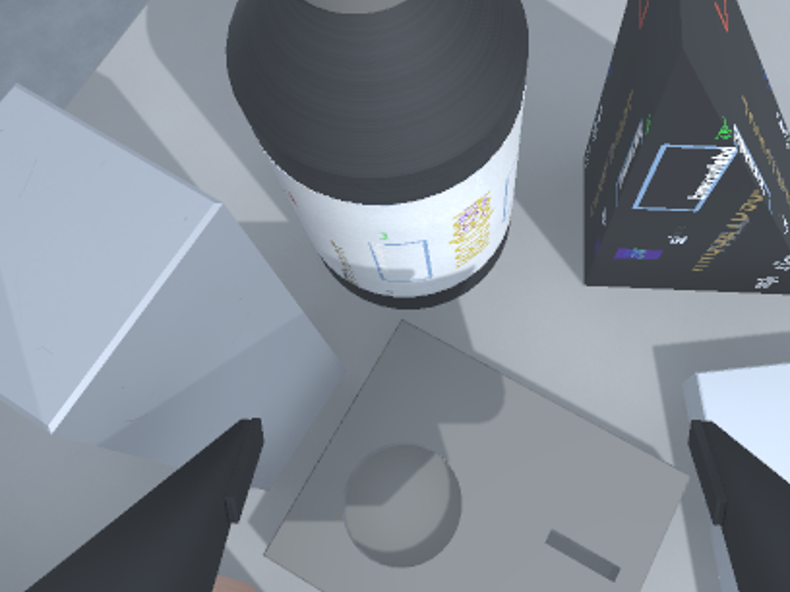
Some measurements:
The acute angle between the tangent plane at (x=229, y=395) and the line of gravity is 0°.
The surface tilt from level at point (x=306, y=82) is 58°.
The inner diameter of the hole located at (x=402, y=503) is 32 millimeters.
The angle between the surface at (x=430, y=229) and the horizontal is 90°.
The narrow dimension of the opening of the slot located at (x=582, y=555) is 4 millimeters.
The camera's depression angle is 74°.
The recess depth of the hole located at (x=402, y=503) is 7 millimeters.
